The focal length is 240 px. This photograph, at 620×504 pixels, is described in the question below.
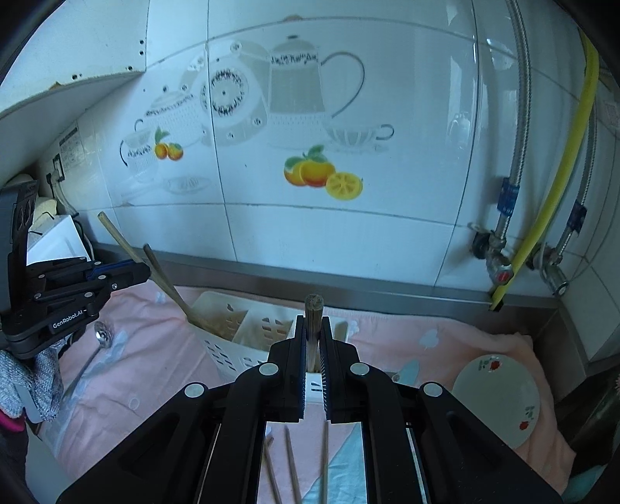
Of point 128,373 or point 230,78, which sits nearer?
point 230,78

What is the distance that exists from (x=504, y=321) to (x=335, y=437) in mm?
343

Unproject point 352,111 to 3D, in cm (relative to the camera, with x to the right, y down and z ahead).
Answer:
(4.8, -17.0, 22.3)

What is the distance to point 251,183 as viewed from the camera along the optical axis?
30.5 centimetres

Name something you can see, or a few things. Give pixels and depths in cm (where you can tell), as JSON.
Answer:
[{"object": "white appliance", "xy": [54, 240]}, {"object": "wooden chopstick", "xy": [116, 236]}, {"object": "small flowered plate", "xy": [495, 395]}, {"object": "yellow hose", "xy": [550, 209]}, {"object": "white slotted utensil caddy", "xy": [232, 356], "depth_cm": 26.7}, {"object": "metal spoon", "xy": [101, 335]}]

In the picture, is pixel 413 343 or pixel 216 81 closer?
pixel 216 81

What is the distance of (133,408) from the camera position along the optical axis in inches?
10.43

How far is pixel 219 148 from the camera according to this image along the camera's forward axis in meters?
0.28

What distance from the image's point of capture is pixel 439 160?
0.757 ft

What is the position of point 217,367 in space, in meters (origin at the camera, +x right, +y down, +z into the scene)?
(-0.146, 0.164, 0.333)

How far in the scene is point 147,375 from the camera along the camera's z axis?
0.32 m

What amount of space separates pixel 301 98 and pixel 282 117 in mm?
33

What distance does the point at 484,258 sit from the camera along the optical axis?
277 mm

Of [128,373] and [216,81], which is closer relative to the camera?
[216,81]

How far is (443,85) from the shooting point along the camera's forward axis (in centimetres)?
17.5

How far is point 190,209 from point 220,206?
65 mm

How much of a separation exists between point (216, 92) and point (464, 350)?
54.0 cm

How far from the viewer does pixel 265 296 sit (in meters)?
0.39
